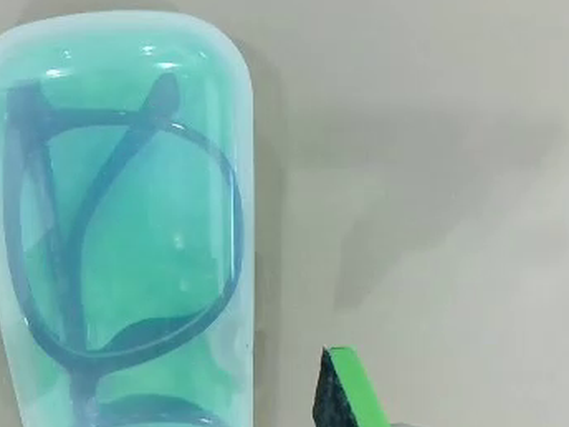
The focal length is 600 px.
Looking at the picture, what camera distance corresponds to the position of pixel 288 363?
179 millimetres

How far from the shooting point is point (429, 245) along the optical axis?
176mm

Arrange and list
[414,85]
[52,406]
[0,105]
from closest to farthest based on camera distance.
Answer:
1. [0,105]
2. [52,406]
3. [414,85]

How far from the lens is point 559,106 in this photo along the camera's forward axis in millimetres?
171

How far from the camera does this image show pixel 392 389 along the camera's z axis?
194mm

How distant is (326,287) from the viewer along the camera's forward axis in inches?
6.78

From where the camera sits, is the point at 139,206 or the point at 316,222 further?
the point at 316,222

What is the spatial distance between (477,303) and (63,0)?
0.152 meters

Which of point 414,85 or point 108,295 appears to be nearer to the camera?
point 108,295

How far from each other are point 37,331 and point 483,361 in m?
0.149

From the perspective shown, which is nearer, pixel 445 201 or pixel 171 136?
pixel 171 136

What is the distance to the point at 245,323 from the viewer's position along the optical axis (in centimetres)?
14.4

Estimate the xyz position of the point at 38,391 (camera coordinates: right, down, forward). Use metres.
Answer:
(-0.059, 0.044, 0.133)

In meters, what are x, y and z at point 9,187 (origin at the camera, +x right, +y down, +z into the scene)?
(-0.057, -0.005, 0.116)

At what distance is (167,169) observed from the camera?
4.84 inches

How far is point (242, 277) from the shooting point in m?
0.139

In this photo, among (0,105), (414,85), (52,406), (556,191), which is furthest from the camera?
(556,191)

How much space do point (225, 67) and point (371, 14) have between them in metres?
0.047

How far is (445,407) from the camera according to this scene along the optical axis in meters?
0.204

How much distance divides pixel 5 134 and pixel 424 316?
0.134m

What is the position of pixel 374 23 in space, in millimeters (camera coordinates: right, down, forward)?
(24, -48, 148)

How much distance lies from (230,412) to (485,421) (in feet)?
0.380

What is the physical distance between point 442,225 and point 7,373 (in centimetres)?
13.6
